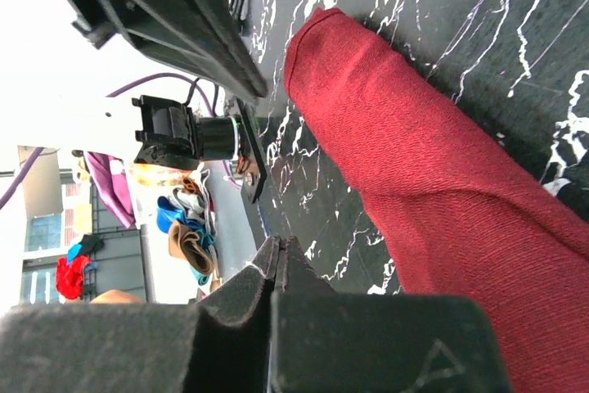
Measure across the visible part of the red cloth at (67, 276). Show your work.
Physical size ≈ 16.4 cm
Edges: (56, 275), (82, 278)
Size in the image = √((82 − 56)² + (278 − 275)²) = 26 px
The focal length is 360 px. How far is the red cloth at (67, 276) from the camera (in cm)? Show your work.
Depth = focal length × physical size / size in the image = 360 × 16.4 / 26 = 227.1 cm
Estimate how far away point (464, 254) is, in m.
0.128
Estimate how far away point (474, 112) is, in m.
0.167
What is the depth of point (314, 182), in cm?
32.5
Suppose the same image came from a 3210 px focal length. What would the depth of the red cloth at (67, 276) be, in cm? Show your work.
Depth = focal length × physical size / size in the image = 3210 × 16.4 / 26 = 2024.8 cm
